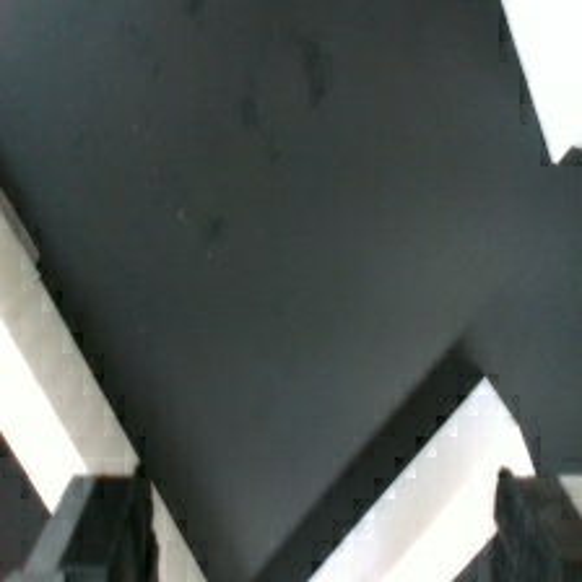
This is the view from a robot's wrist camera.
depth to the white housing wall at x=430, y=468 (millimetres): 202
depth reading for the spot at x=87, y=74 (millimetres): 175
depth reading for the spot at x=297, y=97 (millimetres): 181
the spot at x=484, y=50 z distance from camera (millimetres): 182
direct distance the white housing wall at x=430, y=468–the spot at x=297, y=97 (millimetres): 119
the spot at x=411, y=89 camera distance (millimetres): 183
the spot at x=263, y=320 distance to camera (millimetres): 197
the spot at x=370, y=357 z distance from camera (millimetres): 203
